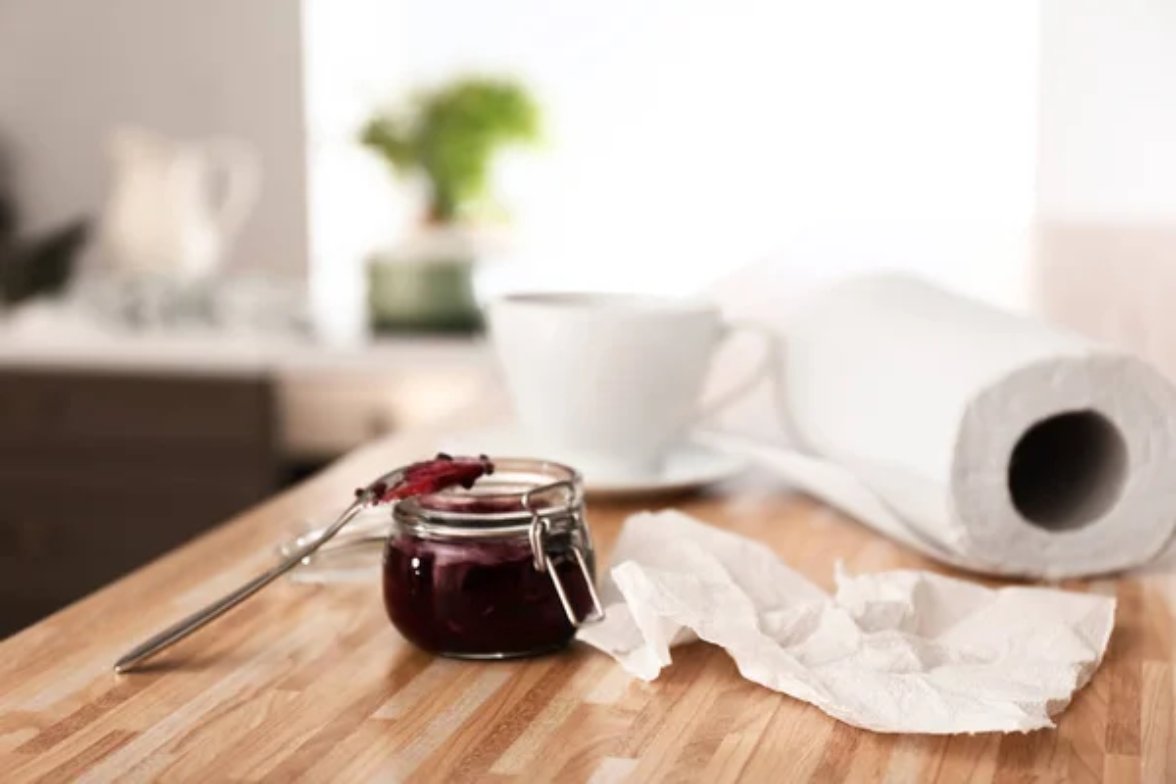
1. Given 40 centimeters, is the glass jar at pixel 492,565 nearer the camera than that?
no
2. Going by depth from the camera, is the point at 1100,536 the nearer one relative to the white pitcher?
yes
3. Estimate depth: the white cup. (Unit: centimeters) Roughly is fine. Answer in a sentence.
I'd say 117 centimeters.
